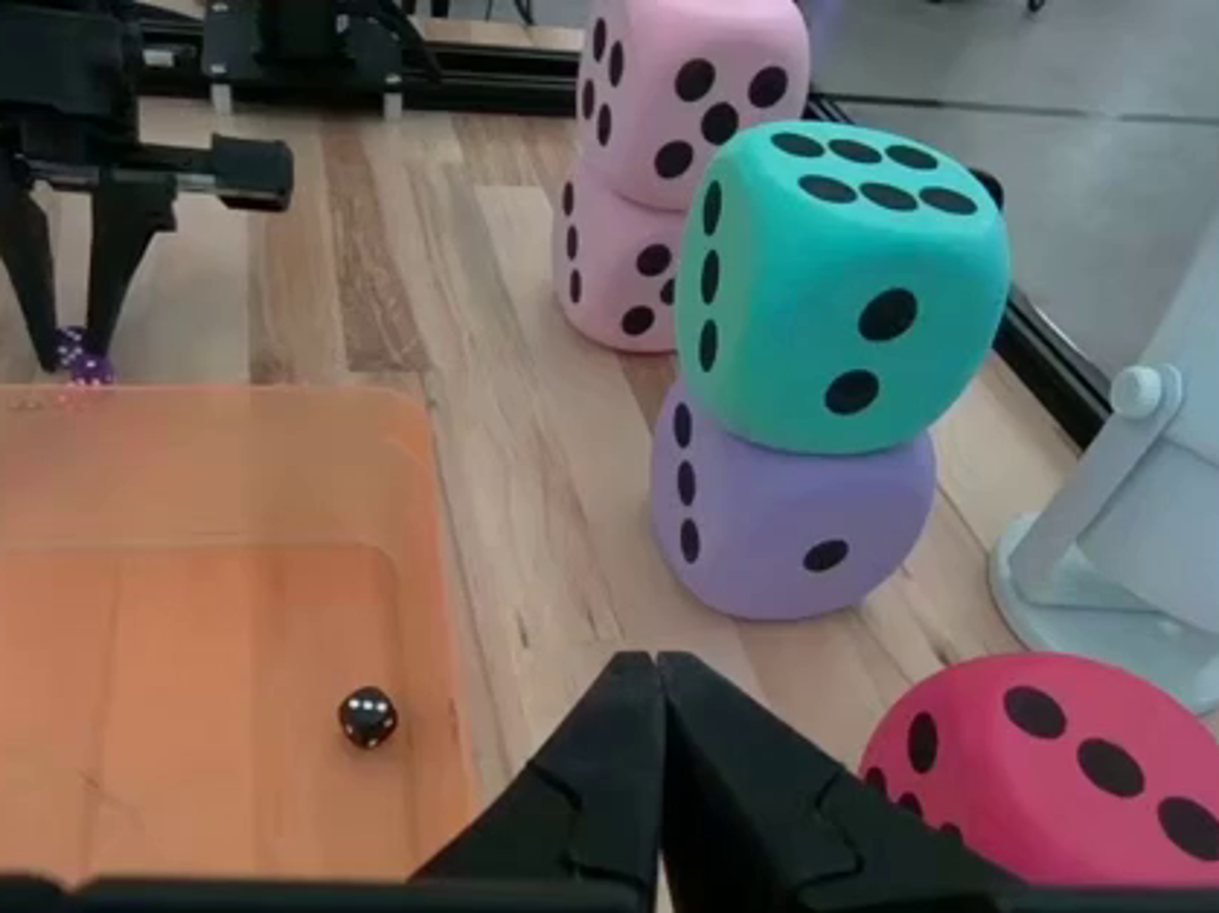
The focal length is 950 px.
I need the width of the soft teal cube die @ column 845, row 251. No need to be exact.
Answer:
It's about 10 centimetres across.
